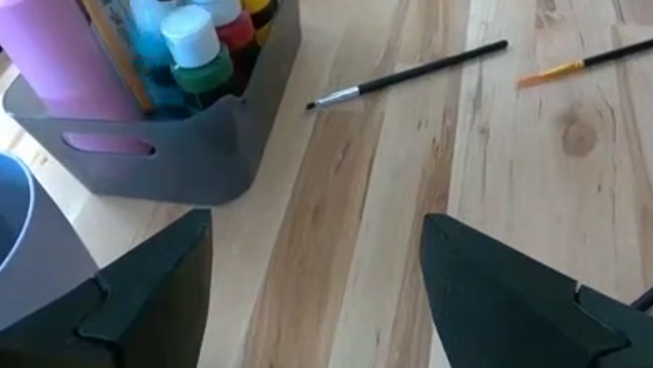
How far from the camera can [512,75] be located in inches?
13.95

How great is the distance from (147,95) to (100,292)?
11.29 inches

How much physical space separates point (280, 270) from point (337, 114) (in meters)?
0.117

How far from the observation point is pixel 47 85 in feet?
0.911

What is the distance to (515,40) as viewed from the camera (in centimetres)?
37.4

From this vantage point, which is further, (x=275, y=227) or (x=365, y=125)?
(x=365, y=125)

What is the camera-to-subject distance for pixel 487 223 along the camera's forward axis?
291mm

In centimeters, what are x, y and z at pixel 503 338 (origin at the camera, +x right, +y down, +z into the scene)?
(2.4, 2.1, 7.7)

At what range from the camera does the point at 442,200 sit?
304 mm

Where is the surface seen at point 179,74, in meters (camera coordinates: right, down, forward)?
(-0.080, -0.059, 0.281)

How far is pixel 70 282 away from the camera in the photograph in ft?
0.633

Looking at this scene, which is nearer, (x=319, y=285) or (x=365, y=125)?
(x=319, y=285)

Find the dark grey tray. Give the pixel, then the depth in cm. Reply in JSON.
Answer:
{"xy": [214, 139], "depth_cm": 27.5}

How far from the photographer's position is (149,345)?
0.218 ft

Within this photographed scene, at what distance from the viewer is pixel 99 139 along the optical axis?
282mm

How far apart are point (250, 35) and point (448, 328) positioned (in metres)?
0.253

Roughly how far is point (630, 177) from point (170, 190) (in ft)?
0.821

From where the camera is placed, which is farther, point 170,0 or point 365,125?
point 365,125
